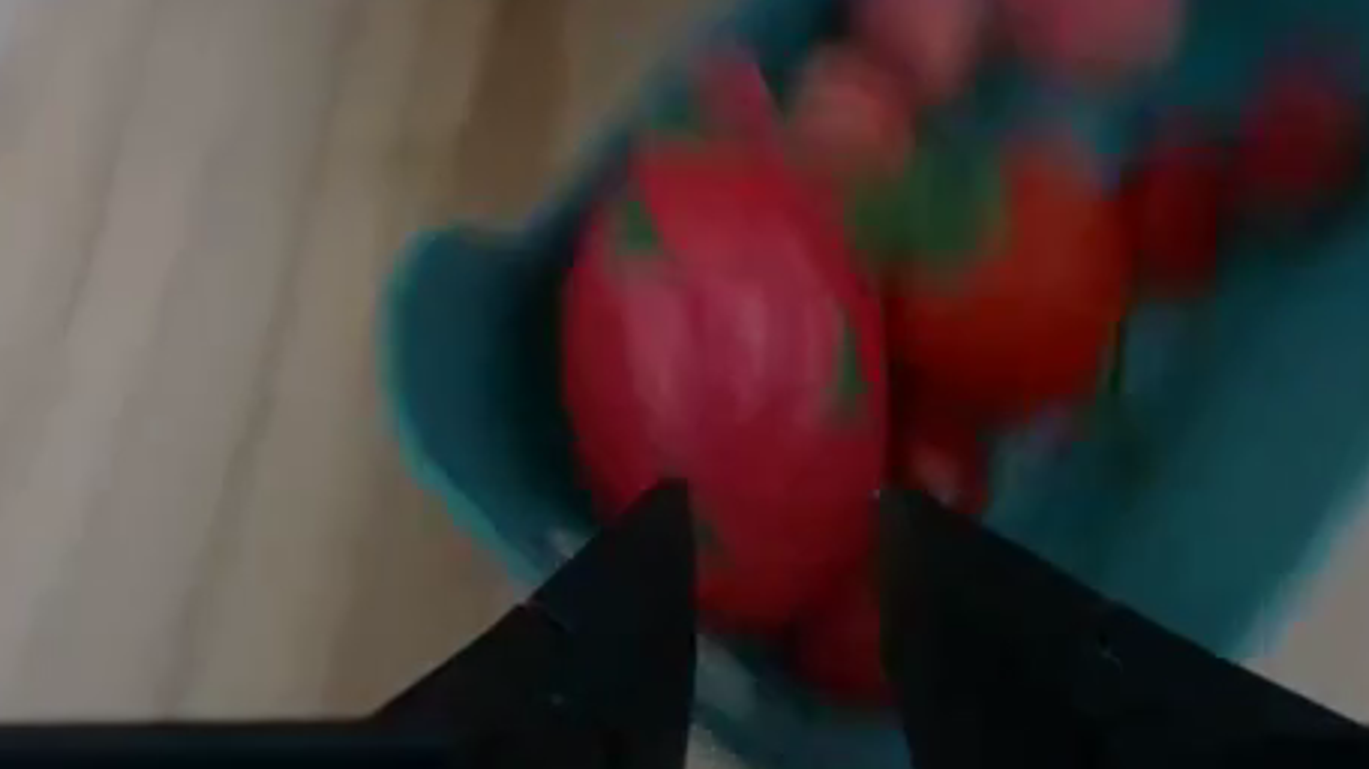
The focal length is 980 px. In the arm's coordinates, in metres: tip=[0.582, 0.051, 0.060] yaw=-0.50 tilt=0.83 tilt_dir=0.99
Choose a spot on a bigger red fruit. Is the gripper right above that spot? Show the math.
Bigger red fruit: at (725, 361)
Going straight down, the gripper lands at: (769, 565)
Gap right in the picture ≈ -0.006 m
Gap up in the picture ≈ 0.023 m
Picture right, in the arm's axes = (cos(yaw), sin(yaw)) = (cos(-0.50), sin(-0.50)) = (0.878, -0.479)
Picture up, in the arm's axes = (-sin(yaw), cos(yaw)) = (0.479, 0.878)
Move = gap right × picture right + gap up × picture up = -0.006 × (0.878, -0.479) + 0.023 × (0.479, 0.878) = (0.006, 0.023) m
New position = tip + move = (0.582, 0.051) + (0.006, 0.023) = (0.588, 0.074) m
Length of the move = √(0.006² + 0.023²) = 0.024 m
Lined up (within 0.02 m)? 0.024 ≥ 0.02, so no
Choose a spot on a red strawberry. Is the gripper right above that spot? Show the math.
Red strawberry: at (917, 13)
Going straight down, the gripper lands at: (769, 565)
Gap right in the picture ≈ 0.028 m
Gap up in the picture ≈ 0.091 m
Picture right, in the arm's axes = (cos(yaw), sin(yaw)) = (cos(-0.50), sin(-0.50)) = (0.878, -0.479)
Picture up, in the arm's axes = (-sin(yaw), cos(yaw)) = (0.479, 0.878)
Move = gap right × picture right + gap up × picture up = 0.028 × (0.878, -0.479) + 0.091 × (0.479, 0.878) = (0.068, 0.066) m
New position = tip + move = (0.582, 0.051) + (0.068, 0.066) = (0.650, 0.117) m
Length of the move = √(0.068² + 0.066²) = 0.095 m
Lined up (within 0.02 m)? 0.095 ≥ 0.02, so no
